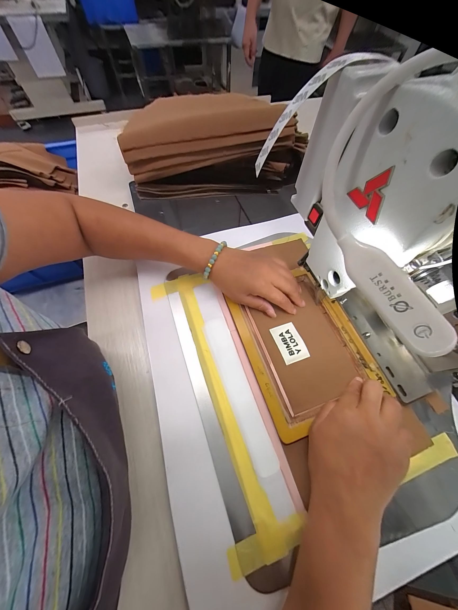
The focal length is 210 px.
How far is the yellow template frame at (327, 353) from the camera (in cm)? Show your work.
Edge pixels: (226, 298), (294, 442)
Real span ≈ 23.7 cm
Span in the image = √((294 − 226)² + (442 − 298)²) = 159 px
Distance from the camera = focal length × real span / span in the image = 210 × 23.7 / 159 = 31.3 cm
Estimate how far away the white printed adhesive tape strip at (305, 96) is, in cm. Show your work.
Edge pixels: (255, 170), (391, 58)
Real span ≈ 15.8 cm
Span in the image = √((391 − 255)² + (170 − 58)²) = 176 px
Distance from the camera = focal length × real span / span in the image = 210 × 15.8 / 176 = 18.9 cm
